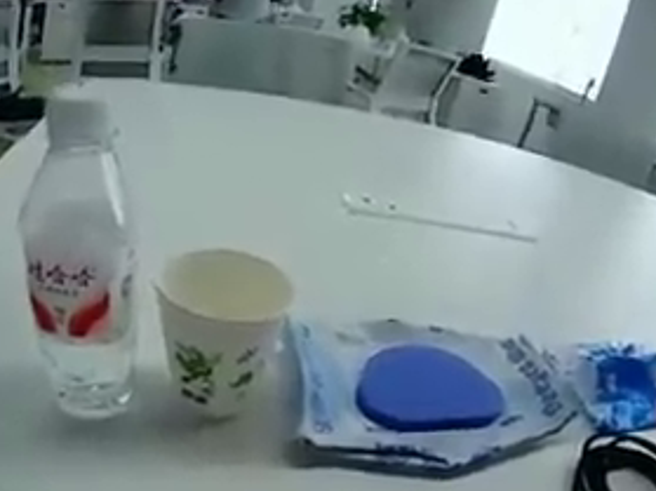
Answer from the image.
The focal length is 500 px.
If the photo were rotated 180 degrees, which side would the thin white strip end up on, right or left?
Left
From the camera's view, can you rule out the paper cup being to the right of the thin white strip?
Yes
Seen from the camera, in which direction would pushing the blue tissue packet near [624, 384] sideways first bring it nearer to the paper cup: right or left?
Left
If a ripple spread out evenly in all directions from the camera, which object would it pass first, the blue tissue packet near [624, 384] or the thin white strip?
The blue tissue packet
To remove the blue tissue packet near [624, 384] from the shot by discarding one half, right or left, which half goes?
Right
